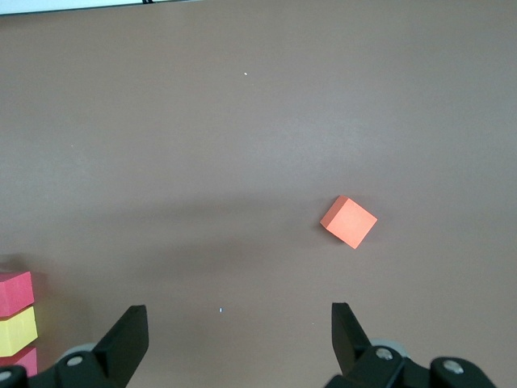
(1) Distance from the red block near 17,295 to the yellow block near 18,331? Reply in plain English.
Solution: ~0.065 metres
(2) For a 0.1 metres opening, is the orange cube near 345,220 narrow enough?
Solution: Yes
